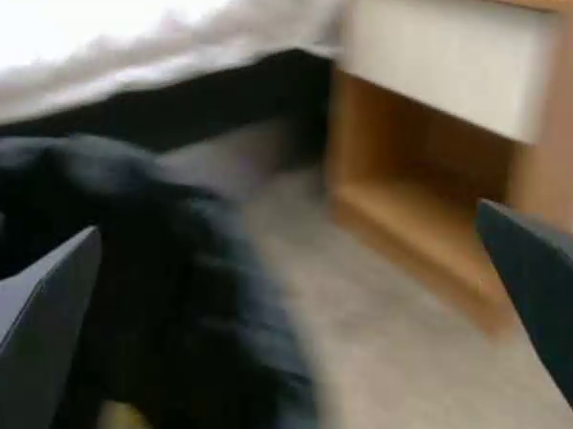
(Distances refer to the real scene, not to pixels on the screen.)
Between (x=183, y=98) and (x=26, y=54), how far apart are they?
0.946ft

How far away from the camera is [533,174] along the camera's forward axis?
0.747m

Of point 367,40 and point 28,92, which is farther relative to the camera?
point 367,40

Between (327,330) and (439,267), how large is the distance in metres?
0.232

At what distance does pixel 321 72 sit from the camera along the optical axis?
103.8cm

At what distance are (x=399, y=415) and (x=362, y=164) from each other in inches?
18.67

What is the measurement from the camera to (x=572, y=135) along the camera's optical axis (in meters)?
0.808

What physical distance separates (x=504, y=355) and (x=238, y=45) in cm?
59.3

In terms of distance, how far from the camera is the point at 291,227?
1.056m

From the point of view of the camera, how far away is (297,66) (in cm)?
98.0

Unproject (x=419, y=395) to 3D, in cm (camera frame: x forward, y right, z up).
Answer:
(74.3, 19.9, -20.4)

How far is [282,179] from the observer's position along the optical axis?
1.217 m

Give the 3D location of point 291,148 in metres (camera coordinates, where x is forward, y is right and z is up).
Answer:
(1.241, 0.010, 0.132)

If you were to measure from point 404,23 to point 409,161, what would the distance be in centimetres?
40.6

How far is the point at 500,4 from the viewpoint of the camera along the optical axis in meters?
0.690

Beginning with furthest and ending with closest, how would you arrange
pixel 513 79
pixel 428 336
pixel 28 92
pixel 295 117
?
pixel 295 117
pixel 428 336
pixel 513 79
pixel 28 92

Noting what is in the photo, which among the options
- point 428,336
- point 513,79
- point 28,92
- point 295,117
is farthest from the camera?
point 295,117

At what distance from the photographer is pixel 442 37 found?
0.769 meters

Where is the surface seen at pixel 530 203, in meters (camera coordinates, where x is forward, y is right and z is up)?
(0.769, 0.382, 0.014)

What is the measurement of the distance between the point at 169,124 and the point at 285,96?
27.4 cm

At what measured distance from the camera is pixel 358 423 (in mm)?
696

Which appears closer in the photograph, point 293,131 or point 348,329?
point 348,329

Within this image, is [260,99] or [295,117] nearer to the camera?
[260,99]
